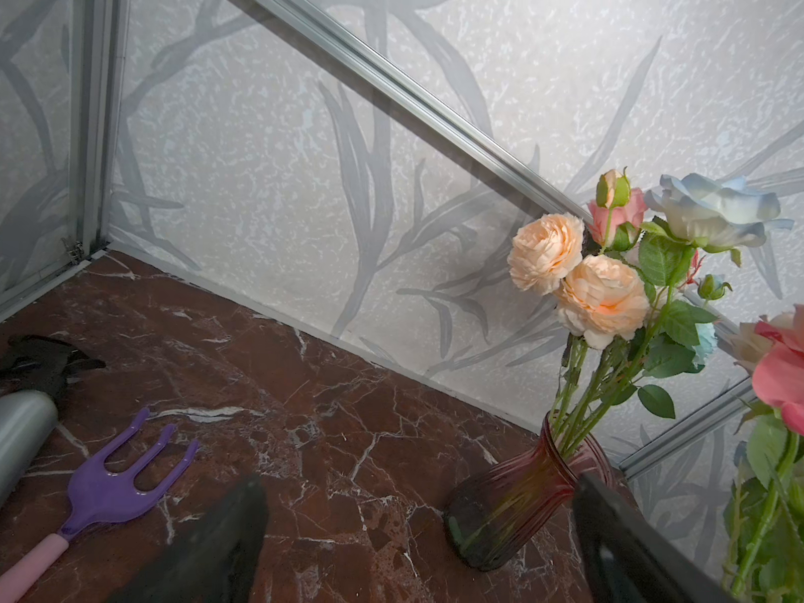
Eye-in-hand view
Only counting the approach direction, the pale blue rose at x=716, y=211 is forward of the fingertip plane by 0.19 m.
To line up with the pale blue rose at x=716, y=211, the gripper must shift right.
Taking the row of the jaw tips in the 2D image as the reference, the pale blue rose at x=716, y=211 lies above it.
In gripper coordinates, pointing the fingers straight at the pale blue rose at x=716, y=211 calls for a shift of 0.22 m to the right and 0.03 m up.
